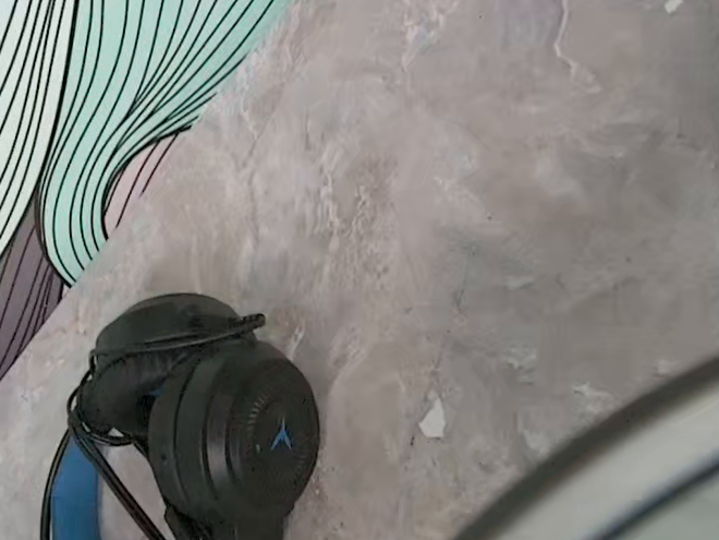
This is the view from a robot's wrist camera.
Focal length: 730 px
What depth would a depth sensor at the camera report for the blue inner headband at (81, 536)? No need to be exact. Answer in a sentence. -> The camera is 46cm from the blue inner headband at (81, 536).
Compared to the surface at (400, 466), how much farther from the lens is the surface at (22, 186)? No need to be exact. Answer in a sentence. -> It's 14cm farther away.
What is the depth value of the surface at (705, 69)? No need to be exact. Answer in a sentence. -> It's about 43cm away.
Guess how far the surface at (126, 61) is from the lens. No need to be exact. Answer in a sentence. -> It's about 56cm away.
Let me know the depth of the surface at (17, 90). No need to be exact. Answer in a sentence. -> I'd estimate 52cm.
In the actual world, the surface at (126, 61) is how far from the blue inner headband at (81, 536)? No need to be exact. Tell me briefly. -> Roughly 33cm in a straight line.
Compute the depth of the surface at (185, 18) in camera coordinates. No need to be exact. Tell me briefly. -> Looks like 58cm.
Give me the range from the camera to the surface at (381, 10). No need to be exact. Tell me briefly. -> 55cm or so.
